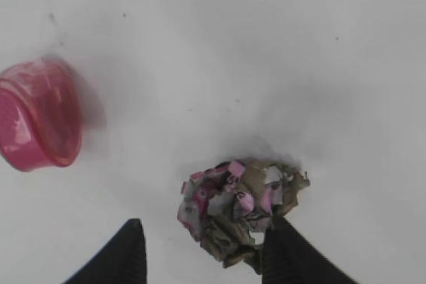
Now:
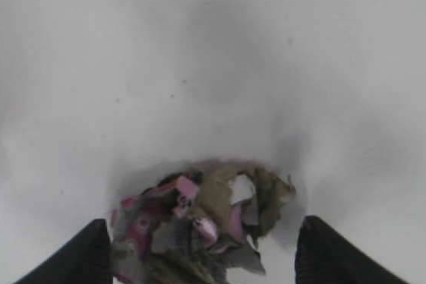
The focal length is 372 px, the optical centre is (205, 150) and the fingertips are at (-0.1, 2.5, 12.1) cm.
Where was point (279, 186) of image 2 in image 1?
[298, 178]
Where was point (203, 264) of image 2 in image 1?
[242, 226]
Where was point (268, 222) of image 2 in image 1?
[288, 203]
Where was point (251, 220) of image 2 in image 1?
[277, 200]
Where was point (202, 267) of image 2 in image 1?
[241, 228]
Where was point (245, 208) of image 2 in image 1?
[273, 191]
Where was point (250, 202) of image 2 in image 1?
[278, 186]
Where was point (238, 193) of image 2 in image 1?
[269, 177]
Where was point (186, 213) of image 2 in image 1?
[233, 188]
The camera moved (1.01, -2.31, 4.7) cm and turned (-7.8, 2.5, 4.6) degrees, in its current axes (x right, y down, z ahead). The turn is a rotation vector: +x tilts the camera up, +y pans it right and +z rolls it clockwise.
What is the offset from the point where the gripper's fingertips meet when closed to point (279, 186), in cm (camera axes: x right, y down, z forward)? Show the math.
In image 1: (298, 178)
Lens distortion: small
Corrected for the turn = (298, 178) rotated by (7.8, -2.5, -4.6) degrees = (281, 120)
Parallax in y = 120 - 186 = -66 px
Pixels from centre = 120 - 150 = -30 px
Depth = (focal length · move down - pixels from centre · move ahead) / parallax = (372 · (-2.31) - (-30) · 4.7) / (-66) = (-859.32 - (-141)) / (-66) = -718.32 / (-66) = 10.9 cm
Right of the camera = (x - centre x) · depth / focal length = (279 - 205) · 10.9 / 372 = 2.2 cm
Down from the camera = (y - centre y) · depth / focal length = (186 - 150) · 10.9 / 372 = 1.1 cm
Offset = (right, down, depth) - fingertips = (2.2, 1.1, 10.9) - (-0.1, 2.5, 12.1) = (2.3, -1.4, -1.2) cm
Is that point where the fingertips would close? no
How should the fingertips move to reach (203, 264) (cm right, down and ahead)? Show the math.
In image 1: (242, 226)
Lens distortion: small
Corrected for the turn = (242, 226) rotated by (7.8, -2.5, -4.6) degrees = (229, 172)
Parallax in y = 172 - 264 = -92 px
Pixels from centre = 172 - 150 = 22 px
Depth = (focal length · move down - pixels from centre · move ahead) / parallax = (372 · (-2.31) - 22 · 4.7) / (-92) = (-859.32 - 103.4) / (-92) = -962.72 / (-92) = 10.5 cm
Right of the camera = (x - centre x) · depth / focal length = (203 - 205) · 10.5 / 372 = -0.1 cm
Down from the camera = (y - centre y) · depth / focal length = (264 - 150) · 10.5 / 372 = 3.2 cm
Offset = (right, down, depth) - fingertips = (-0.1, 3.2, 10.5) - (-0.1, 2.5, 12.1) = (0.0, 0.7, -1.6) cm
Is that point where the fingertips would close? yes
